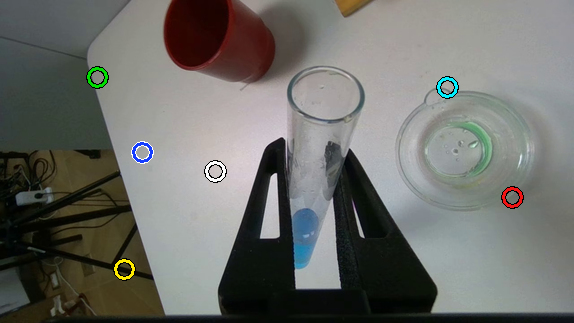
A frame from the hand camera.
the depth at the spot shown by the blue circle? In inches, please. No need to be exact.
17 inches

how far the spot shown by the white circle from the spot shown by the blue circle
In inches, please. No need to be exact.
5 inches

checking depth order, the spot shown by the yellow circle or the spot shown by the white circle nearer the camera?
The spot shown by the white circle

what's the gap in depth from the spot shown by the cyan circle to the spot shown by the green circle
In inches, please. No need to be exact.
9 inches

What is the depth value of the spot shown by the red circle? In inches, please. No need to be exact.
9 inches

